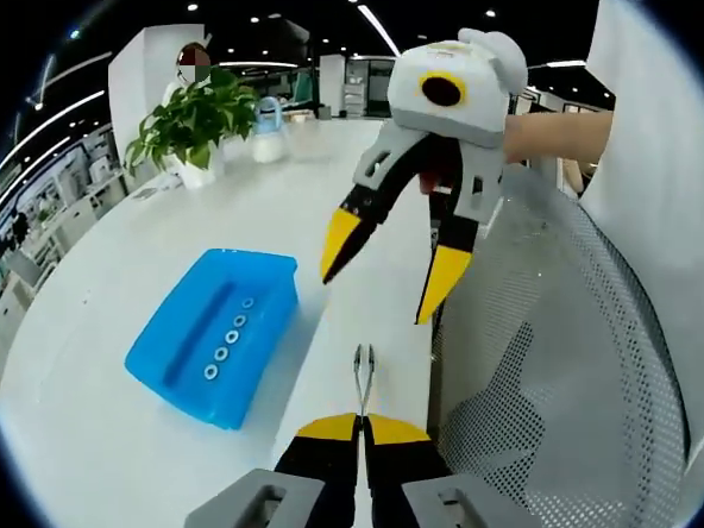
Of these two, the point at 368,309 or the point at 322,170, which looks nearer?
the point at 368,309

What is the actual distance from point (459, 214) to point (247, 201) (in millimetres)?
458

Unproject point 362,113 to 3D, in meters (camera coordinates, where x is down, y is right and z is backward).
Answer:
(-3.408, 0.181, -4.916)

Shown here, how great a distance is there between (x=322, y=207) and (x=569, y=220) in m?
0.377

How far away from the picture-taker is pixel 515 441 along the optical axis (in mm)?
121

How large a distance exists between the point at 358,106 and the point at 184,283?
5.799 meters

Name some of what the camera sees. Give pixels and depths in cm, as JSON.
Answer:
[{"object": "tweezers", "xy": [357, 363], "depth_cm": 20.9}]

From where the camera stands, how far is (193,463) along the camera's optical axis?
5.06 inches

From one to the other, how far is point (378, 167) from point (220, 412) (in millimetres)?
202

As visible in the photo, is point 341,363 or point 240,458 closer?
point 240,458

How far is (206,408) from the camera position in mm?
127

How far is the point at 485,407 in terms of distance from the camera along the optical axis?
0.167m

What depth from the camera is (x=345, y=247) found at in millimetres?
161

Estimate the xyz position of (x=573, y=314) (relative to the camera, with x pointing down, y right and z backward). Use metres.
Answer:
(0.033, 0.171, -0.134)

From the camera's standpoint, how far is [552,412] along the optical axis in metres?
0.112

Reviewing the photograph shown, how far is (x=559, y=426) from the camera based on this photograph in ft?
0.321

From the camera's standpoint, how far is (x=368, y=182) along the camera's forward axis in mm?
163

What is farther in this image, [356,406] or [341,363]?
[341,363]
